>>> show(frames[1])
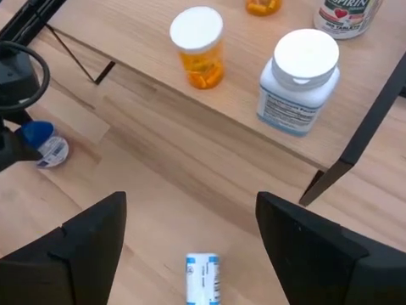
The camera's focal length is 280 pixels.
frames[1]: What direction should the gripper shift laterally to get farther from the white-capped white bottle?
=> Left.
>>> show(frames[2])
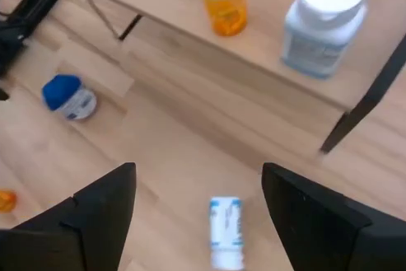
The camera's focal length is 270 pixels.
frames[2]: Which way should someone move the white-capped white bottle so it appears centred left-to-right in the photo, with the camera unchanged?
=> Left.
